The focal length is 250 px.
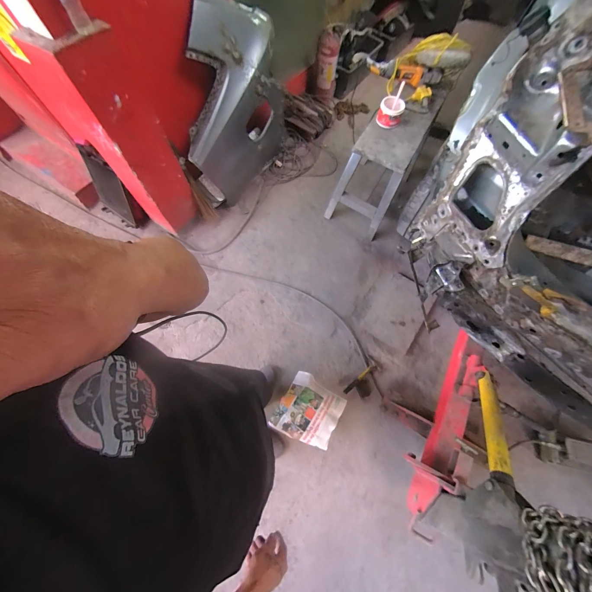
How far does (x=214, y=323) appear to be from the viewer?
146.3 cm

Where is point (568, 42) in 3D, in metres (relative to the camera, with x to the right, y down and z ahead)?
(0.549, -0.509, 0.508)

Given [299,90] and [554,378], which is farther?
[299,90]

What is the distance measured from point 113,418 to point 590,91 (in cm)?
88.1

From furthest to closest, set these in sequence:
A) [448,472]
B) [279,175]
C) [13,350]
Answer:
[279,175] > [448,472] > [13,350]

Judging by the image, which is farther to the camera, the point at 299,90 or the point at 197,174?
the point at 299,90

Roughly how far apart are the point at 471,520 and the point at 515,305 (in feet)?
2.113

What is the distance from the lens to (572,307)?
1.572ft

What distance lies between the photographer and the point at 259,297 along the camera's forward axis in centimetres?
152.8

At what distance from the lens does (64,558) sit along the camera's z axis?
0.233 metres

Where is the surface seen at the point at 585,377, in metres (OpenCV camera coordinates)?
(0.751, 0.211, 0.655)

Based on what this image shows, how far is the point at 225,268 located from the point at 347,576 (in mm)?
1564

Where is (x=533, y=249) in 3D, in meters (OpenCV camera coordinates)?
(0.685, -0.133, 0.729)

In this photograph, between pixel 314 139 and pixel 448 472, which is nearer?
pixel 448 472

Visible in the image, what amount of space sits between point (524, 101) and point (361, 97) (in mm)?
2083

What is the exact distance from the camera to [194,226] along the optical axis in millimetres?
1670

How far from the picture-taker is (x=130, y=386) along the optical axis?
0.745 ft

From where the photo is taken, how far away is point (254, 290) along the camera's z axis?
1.540 meters

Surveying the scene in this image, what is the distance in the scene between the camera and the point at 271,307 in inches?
59.53

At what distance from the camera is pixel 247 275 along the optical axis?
1565 mm

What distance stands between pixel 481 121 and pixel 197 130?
128.2 centimetres

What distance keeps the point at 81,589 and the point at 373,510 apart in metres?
1.237

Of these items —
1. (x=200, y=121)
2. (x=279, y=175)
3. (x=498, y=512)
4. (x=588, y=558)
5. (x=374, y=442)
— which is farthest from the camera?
(x=279, y=175)
